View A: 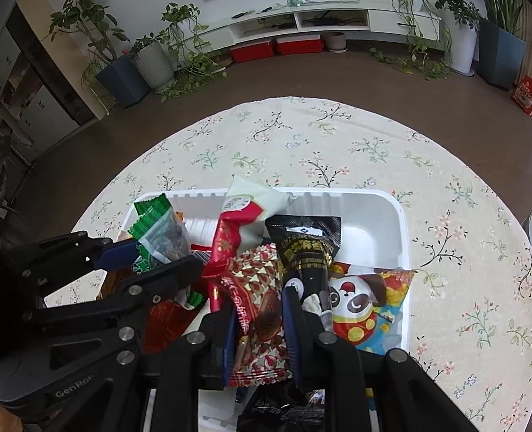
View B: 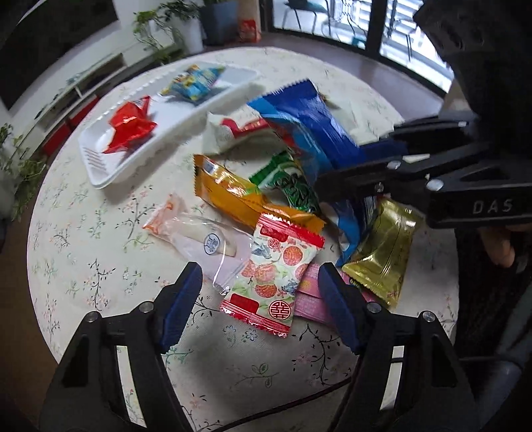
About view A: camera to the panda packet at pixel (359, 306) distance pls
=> about 12.5cm
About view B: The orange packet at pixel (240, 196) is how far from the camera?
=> about 14.2cm
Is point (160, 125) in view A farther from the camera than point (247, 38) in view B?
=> no
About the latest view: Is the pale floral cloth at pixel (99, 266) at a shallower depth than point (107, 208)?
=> yes
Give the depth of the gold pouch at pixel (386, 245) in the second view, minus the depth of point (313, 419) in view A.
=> 4.7cm
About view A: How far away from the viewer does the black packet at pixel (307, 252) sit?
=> about 13.1cm
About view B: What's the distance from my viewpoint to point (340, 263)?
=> about 13.2cm
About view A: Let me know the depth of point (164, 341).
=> about 14.0cm
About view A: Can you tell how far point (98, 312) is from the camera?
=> about 7.1cm
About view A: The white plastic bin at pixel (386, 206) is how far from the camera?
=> about 16.5cm
